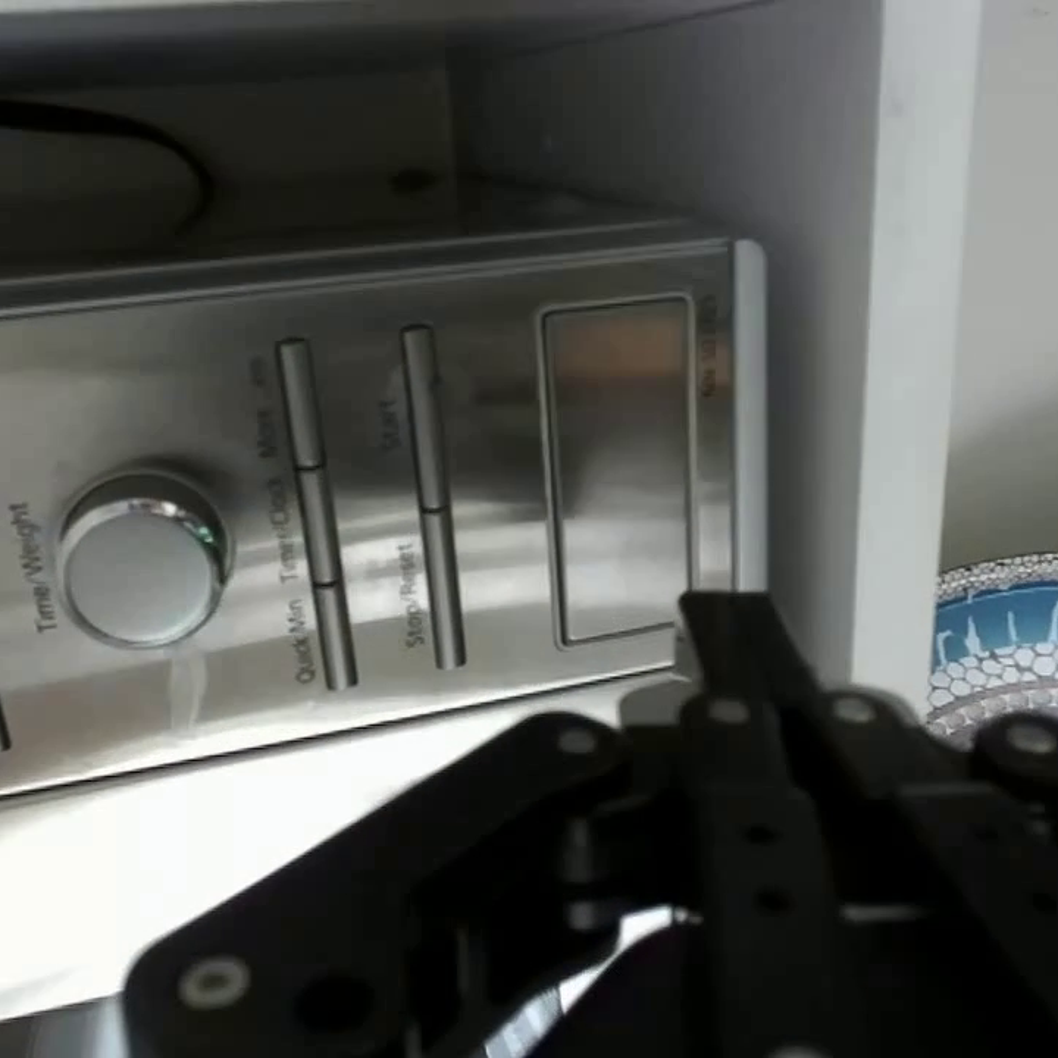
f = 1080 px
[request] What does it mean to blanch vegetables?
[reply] Boil briefly, then chill in ice water.
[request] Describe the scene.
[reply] A silver appliance with a knob, long narrow buttons and a rectangular display panel sits on its side in the view, inside a white shelf or cabinet. A black mechanical gripper reaches in from the bottom right. Part of a blue and white patterned object shows at the right edge.
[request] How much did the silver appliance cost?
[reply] The photo doesn't show what the appliance cost, so I can't tell.
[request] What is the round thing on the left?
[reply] It is a silver control knob on the appliance's panel.
[request] Tell me how long the large rectangular button near (620, 485) is, end to end.
[reply] 6.5 centimeters.
